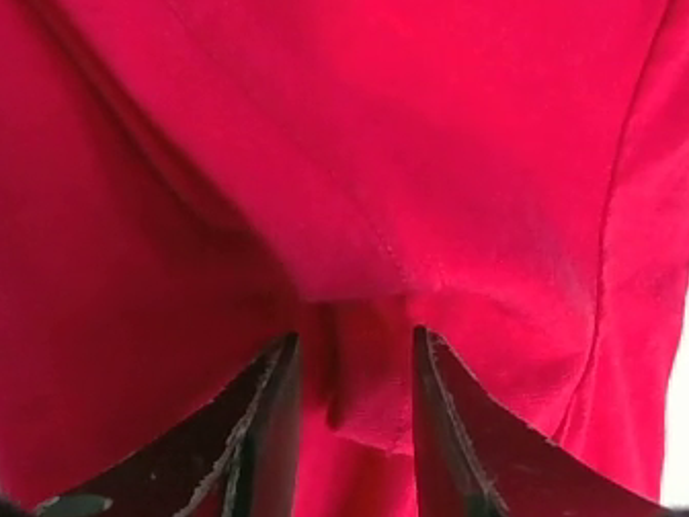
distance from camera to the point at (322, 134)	14.0 centimetres
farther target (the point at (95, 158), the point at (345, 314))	the point at (345, 314)
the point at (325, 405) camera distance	16.0 centimetres
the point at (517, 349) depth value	18.3 centimetres
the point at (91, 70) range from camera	11.3 centimetres
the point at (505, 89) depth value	17.1 centimetres
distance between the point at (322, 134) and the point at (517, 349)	7.4 centimetres
